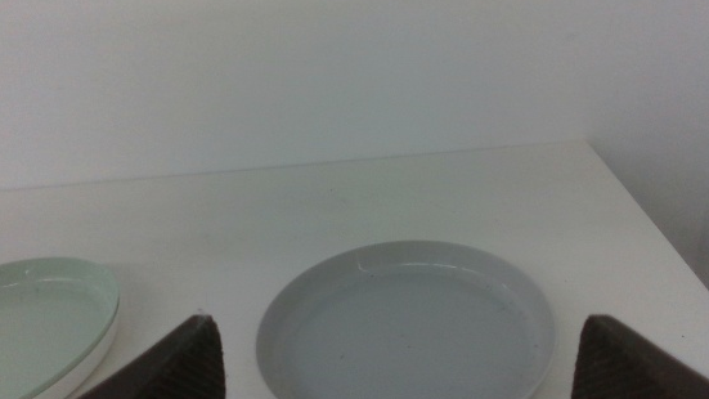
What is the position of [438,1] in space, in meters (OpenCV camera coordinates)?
(0.082, -0.193, 0.569)

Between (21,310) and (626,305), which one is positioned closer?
(626,305)

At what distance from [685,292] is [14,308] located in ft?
1.590

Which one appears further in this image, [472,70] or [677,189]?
[677,189]

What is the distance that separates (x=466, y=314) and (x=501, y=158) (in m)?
0.266

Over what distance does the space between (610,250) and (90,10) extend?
0.527 metres

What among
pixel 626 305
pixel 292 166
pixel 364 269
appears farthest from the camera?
pixel 292 166

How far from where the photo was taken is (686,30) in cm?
57.4

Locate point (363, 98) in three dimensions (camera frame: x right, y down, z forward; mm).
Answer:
(10, -107, 618)

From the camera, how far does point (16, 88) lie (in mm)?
625

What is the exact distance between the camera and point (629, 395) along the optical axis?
95mm

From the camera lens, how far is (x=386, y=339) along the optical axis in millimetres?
375

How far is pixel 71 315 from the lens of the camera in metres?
0.433

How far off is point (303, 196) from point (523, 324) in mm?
270

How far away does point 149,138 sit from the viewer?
0.647 m

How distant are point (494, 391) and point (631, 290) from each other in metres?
0.142

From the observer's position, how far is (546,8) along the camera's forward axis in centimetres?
56.9

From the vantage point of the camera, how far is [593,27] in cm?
57.7

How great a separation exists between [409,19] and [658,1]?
241 millimetres

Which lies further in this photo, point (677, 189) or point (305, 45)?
point (677, 189)

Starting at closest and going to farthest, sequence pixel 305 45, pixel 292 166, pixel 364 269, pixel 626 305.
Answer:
pixel 626 305, pixel 364 269, pixel 305 45, pixel 292 166

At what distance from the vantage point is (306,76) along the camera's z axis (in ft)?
1.995

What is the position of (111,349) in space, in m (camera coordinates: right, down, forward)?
(-0.164, 0.101, 0.398)
